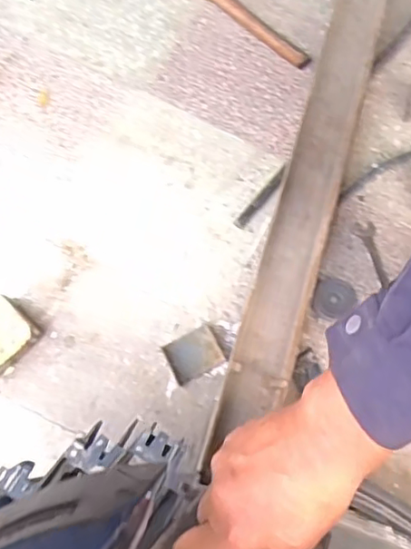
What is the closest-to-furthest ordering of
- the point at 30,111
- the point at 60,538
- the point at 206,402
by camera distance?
the point at 60,538 < the point at 206,402 < the point at 30,111

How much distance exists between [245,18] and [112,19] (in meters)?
0.32

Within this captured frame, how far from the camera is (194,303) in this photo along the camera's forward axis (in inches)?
48.37

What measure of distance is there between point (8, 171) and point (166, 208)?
0.35 meters

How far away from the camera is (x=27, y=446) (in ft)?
3.87

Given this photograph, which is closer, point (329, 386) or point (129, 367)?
point (329, 386)

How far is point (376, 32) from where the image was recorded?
52.65 inches

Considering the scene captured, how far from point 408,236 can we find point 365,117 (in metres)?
0.29

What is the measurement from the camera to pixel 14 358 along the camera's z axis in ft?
3.88

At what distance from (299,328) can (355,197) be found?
32.6 cm

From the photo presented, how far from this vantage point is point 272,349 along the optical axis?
118.1 cm

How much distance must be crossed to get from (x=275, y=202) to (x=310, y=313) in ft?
0.82

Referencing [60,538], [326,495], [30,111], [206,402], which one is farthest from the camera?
[30,111]

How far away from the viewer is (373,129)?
4.331 feet

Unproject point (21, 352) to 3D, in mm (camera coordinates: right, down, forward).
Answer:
(-350, 147, 1186)

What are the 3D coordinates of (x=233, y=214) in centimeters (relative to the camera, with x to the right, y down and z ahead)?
(6.0, -12.8, 126.2)

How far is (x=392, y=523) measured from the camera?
0.67 metres

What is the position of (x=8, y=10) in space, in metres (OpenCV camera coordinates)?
(-0.460, -0.620, 1.405)

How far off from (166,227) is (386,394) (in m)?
0.94

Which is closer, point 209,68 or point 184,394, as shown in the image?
point 184,394

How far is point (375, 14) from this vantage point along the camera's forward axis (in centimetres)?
134.8

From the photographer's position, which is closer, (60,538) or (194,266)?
(60,538)

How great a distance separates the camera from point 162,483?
53.7 centimetres
